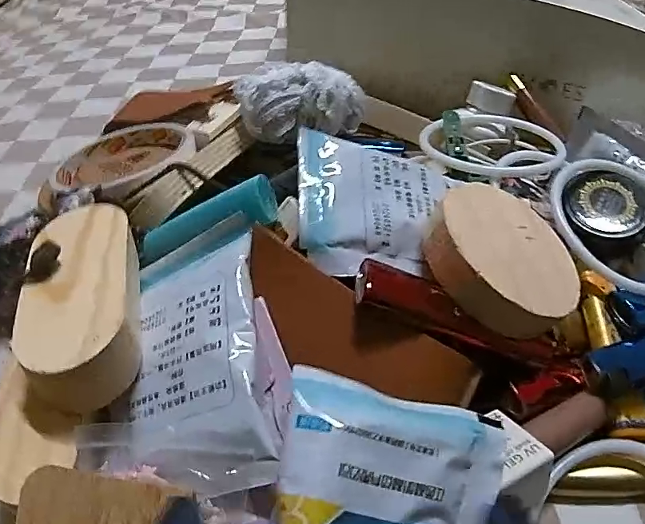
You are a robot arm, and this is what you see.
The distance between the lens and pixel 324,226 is 7.1in.
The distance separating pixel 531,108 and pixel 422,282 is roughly 7.6in.
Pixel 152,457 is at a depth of 5.5in.
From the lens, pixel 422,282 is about 6.7in away.
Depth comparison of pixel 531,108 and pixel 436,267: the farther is pixel 531,108.
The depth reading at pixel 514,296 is 6.2in.
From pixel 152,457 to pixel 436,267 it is 4.6in.
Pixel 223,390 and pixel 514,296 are 4.0in apart.
